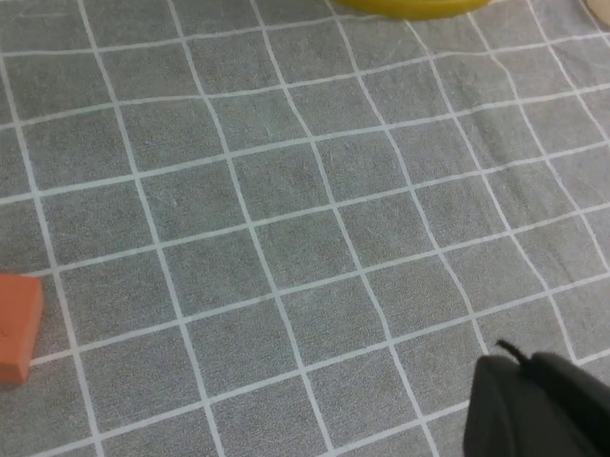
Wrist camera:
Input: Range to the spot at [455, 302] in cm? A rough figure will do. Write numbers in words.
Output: Thirty-six centimetres
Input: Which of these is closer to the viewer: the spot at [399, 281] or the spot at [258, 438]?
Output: The spot at [258, 438]
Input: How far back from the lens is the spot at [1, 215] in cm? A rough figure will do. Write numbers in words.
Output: Thirty centimetres
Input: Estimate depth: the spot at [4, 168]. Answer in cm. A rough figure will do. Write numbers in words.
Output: Thirty-two centimetres
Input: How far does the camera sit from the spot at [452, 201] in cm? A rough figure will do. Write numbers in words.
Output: Thirty-nine centimetres
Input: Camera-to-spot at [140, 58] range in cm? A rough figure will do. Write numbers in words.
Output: Thirty-seven centimetres
